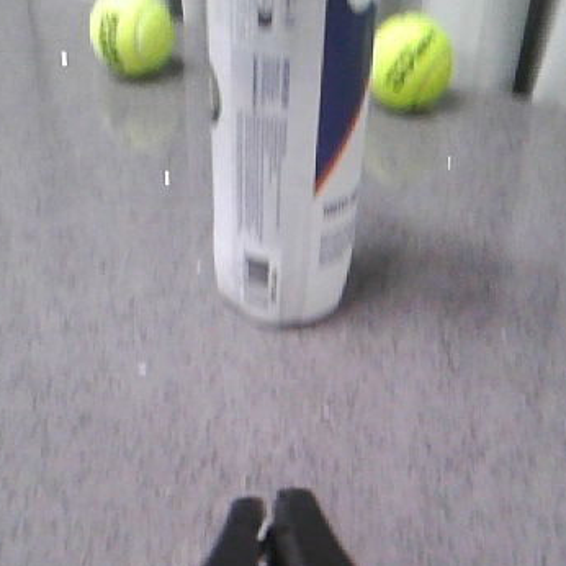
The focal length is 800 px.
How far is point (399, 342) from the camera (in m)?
0.41
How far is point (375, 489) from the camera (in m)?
0.34
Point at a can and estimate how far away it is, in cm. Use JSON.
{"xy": [288, 22], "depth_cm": 31.7}
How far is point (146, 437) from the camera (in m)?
0.36
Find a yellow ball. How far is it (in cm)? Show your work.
Position in the image: (133, 30)
Opposite edges: (90, 29), (172, 29)
Span in the image = 172 − 90 = 82 px
Actual span ≈ 6.6 cm
Distance = focal length × actual span / span in the image = 800 × 6.6 / 82 = 64.4 cm
